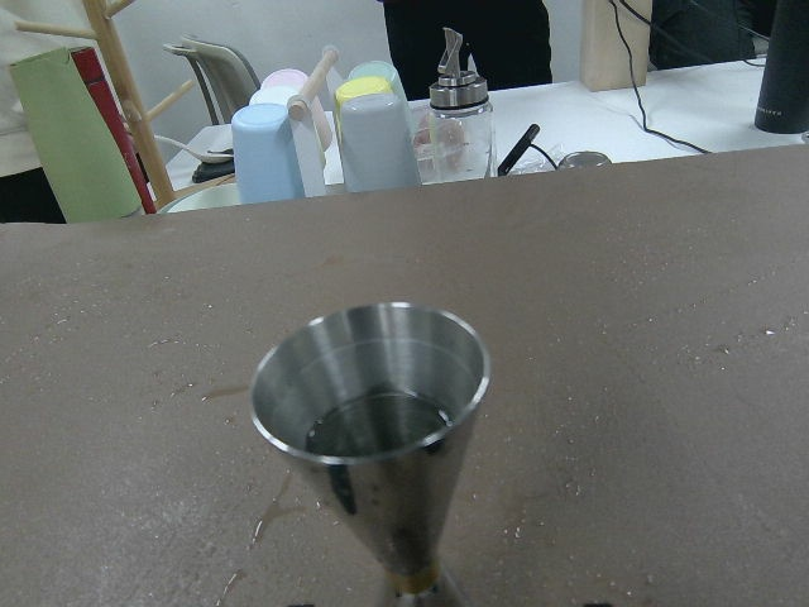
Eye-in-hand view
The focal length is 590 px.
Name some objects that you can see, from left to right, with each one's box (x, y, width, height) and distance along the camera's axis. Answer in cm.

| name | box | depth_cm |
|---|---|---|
| wooden stand | [16, 0, 177, 210] | 64.1 |
| gray chair | [163, 35, 97, 89] | 127.0 |
| metal jigger | [252, 304, 237, 302] | 13.9 |
| yellow plastic cup | [335, 76, 58, 37] | 56.5 |
| wooden stand | [580, 0, 72, 91] | 99.1 |
| black bottle | [755, 0, 54, 133] | 74.8 |

